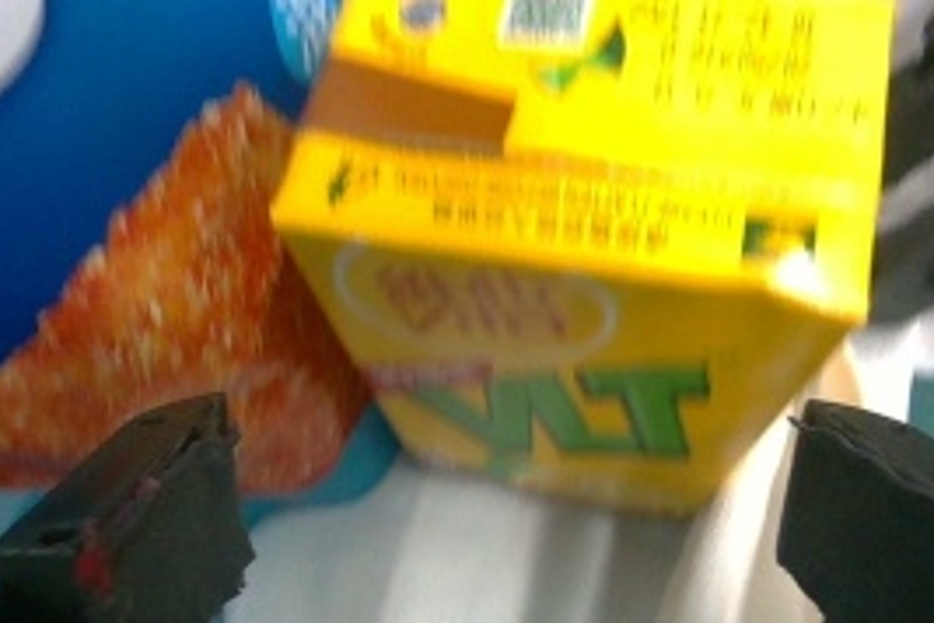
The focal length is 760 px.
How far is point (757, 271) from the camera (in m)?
0.07
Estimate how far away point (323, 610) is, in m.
0.17
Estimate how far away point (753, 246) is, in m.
0.07
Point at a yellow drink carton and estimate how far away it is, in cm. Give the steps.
Pixel: (578, 201)
Edge pixels: (292, 255), (869, 255)
Span in the image = 869 - 292 = 577 px
Physical span ≈ 6.2 cm
Distance = focal length · physical span / span in the image = 760 · 6.2 / 577 = 8.2 cm
